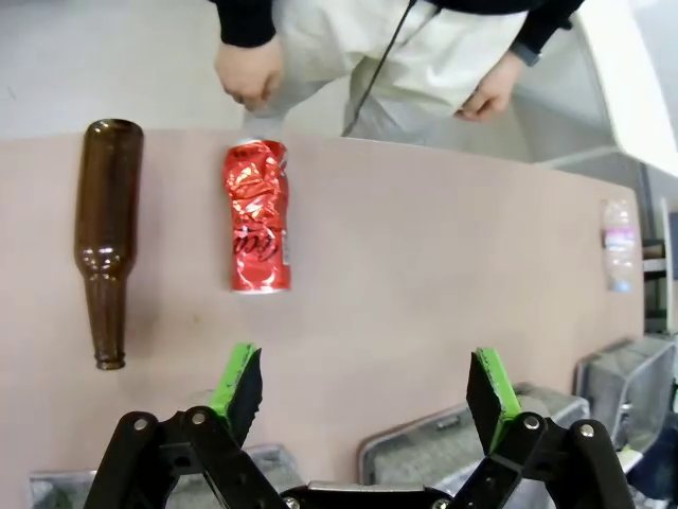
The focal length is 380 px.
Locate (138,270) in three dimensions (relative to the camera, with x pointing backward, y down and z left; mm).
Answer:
(-304, 9, 175)

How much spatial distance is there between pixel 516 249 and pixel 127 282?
0.462 metres

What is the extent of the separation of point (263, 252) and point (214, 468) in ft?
0.753

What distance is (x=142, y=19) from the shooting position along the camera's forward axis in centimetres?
107.6

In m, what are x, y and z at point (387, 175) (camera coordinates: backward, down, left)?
(-0.407, -0.092, -0.052)

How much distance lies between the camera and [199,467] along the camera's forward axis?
96mm

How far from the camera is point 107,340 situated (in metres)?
0.259

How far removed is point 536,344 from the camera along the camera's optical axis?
19.44 inches

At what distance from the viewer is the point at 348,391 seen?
375 millimetres

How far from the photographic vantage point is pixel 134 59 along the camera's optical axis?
106.4 centimetres

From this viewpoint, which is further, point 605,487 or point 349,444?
point 349,444

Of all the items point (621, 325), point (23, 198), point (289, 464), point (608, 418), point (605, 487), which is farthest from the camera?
point (621, 325)

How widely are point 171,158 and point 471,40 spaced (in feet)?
1.488

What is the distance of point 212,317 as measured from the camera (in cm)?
32.8

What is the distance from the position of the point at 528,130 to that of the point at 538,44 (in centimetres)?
143.9

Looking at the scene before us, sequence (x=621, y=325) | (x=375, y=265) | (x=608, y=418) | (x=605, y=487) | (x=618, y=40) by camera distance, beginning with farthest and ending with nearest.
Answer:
(x=618, y=40) > (x=621, y=325) > (x=608, y=418) > (x=375, y=265) > (x=605, y=487)

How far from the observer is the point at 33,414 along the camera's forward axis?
25.1cm

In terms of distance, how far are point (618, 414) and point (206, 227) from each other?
619 mm

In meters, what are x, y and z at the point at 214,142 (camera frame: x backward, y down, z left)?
(-0.337, -0.110, 0.117)

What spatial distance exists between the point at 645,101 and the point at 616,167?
1.733 meters

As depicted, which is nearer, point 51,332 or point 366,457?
point 51,332

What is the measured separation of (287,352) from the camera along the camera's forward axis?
35.3cm

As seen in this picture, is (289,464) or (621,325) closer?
(289,464)
